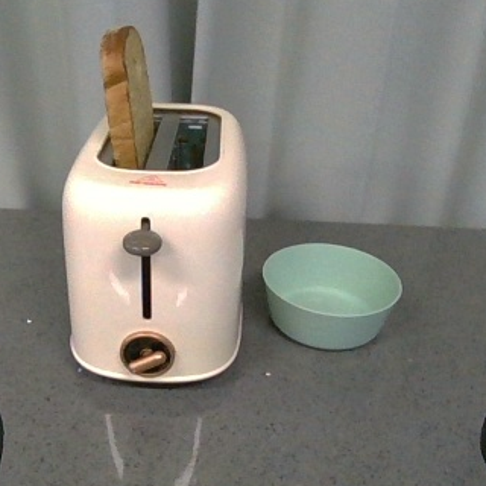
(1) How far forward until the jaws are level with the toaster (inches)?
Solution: approx. 11.0 inches
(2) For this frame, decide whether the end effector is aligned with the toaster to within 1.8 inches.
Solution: no
